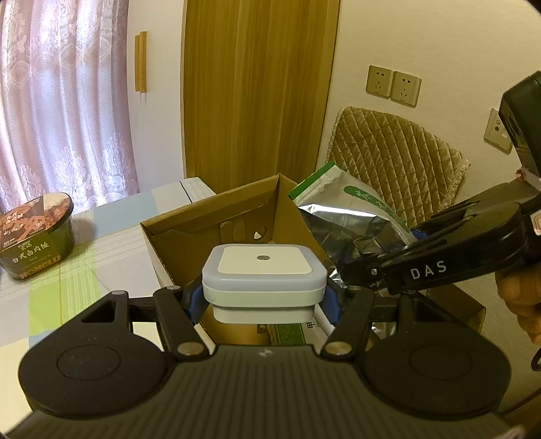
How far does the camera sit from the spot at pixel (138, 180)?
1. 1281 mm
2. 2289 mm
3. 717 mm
1.
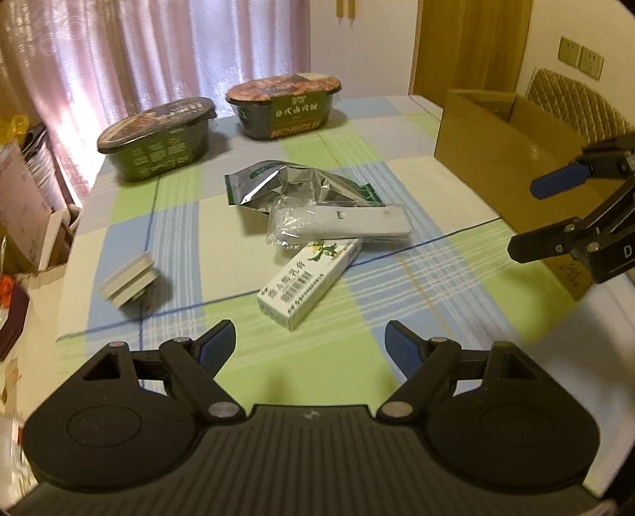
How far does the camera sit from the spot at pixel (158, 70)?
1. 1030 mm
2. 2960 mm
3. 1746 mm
1.
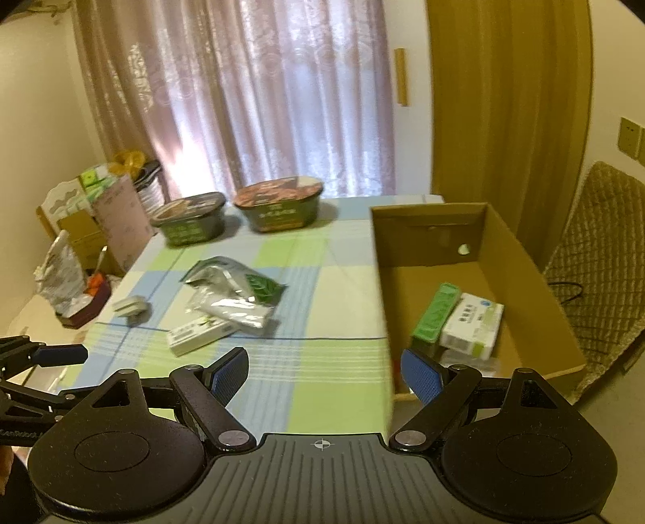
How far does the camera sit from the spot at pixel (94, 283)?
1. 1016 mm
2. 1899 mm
1.
